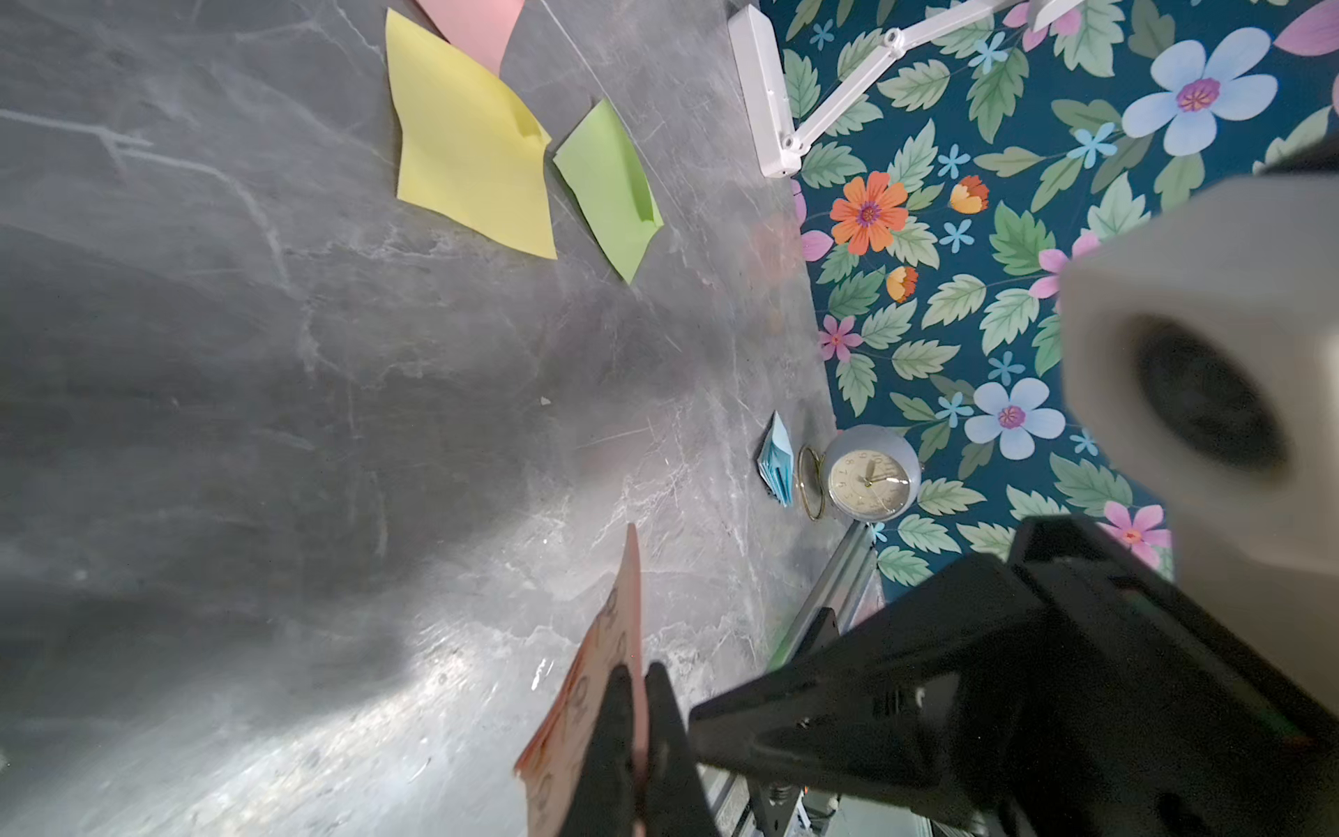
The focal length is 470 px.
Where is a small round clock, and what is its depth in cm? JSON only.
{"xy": [867, 466], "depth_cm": 44.4}
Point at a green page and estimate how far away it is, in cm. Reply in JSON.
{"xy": [597, 161], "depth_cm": 26.8}
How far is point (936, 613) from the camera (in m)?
0.099
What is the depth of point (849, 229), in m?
0.592
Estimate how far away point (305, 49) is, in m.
0.157
